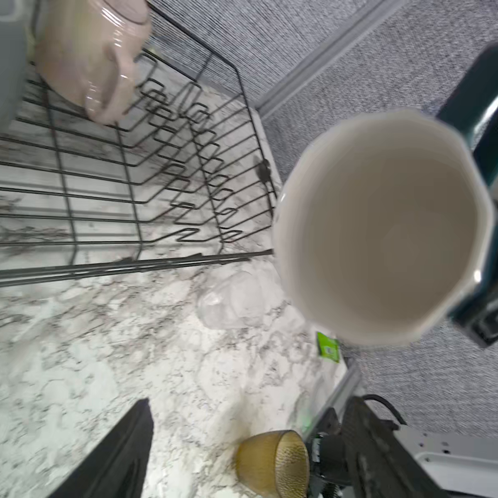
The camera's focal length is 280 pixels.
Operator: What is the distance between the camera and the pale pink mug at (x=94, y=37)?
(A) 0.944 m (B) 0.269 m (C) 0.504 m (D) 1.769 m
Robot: (B)
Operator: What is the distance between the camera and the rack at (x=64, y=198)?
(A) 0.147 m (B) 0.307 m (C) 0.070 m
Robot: (B)
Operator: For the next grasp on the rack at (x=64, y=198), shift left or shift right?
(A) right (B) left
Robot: (B)
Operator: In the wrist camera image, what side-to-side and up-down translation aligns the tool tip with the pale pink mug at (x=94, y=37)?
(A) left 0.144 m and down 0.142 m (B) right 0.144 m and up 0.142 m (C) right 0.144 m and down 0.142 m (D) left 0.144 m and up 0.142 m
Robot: (D)
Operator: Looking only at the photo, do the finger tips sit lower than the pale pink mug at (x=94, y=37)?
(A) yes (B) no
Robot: (A)
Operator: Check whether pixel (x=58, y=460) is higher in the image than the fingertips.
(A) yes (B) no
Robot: (B)
